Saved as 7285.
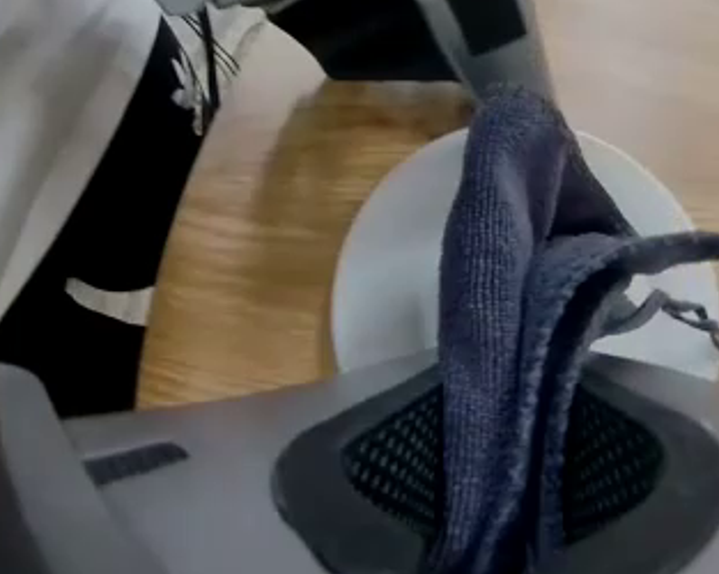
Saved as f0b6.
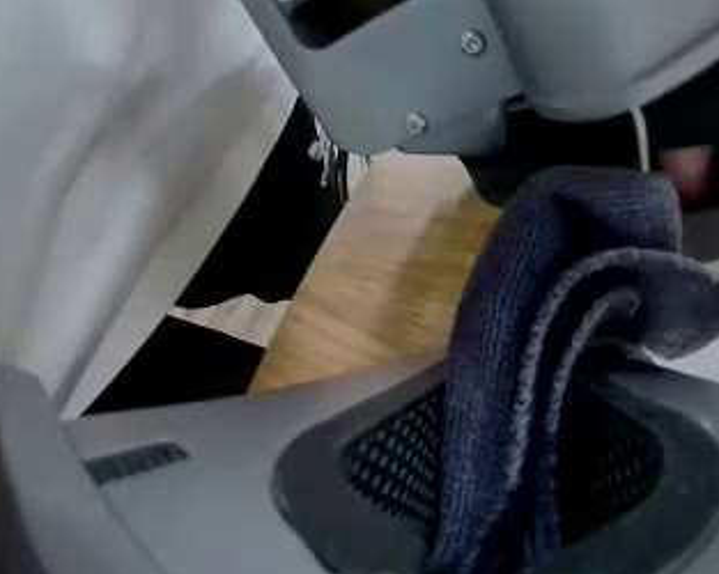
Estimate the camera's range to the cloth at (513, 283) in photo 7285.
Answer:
3.0 inches
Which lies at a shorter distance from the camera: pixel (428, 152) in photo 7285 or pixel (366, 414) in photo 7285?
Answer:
pixel (366, 414) in photo 7285
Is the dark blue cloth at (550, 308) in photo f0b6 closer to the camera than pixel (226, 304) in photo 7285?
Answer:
yes
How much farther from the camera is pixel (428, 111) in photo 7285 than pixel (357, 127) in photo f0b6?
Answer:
2.2 inches
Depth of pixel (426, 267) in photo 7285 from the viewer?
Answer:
5.2 inches
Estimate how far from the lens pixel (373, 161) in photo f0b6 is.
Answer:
6.5 inches
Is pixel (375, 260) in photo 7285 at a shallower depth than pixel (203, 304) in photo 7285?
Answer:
yes
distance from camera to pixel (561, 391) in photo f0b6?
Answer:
2.4 inches
